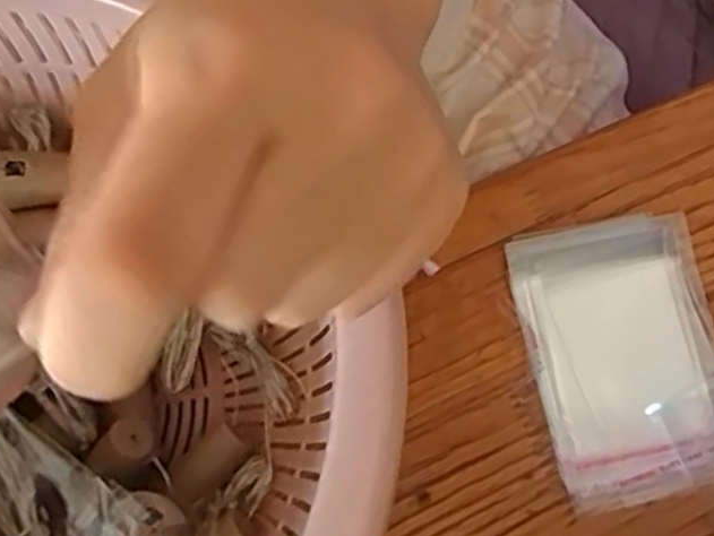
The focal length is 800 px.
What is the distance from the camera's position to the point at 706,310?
0.319m

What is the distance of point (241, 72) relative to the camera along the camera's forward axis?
4.93 inches

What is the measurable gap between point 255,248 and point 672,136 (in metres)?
0.262

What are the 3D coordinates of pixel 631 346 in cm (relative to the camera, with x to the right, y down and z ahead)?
(11.2, 3.1, 31.9)

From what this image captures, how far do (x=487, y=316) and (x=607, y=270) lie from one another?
0.053m

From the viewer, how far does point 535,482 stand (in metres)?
0.319

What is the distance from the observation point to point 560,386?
319 millimetres

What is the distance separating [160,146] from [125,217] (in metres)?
0.012

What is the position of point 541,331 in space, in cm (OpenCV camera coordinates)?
(7.5, 2.5, 32.2)

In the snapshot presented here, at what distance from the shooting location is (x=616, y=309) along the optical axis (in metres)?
0.322

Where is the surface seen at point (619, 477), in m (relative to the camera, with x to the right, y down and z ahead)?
(0.102, 0.080, 0.311)

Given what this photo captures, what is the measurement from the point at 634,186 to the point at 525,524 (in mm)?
145

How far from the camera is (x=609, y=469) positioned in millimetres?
311

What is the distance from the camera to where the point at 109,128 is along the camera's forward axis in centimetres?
14.9

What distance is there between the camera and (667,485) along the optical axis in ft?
1.015

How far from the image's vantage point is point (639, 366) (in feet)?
1.043
